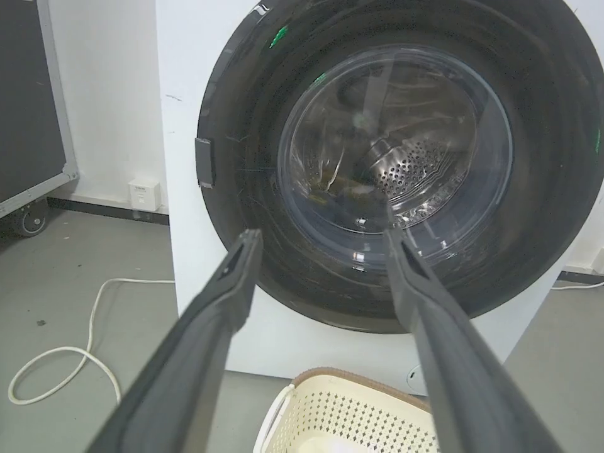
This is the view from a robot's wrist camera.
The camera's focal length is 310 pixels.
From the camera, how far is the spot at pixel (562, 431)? 58.6 cm
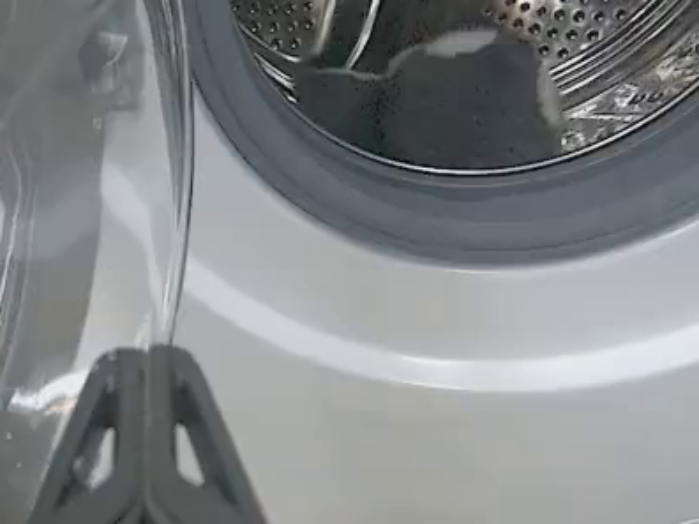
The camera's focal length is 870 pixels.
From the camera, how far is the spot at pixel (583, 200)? 51.3 cm
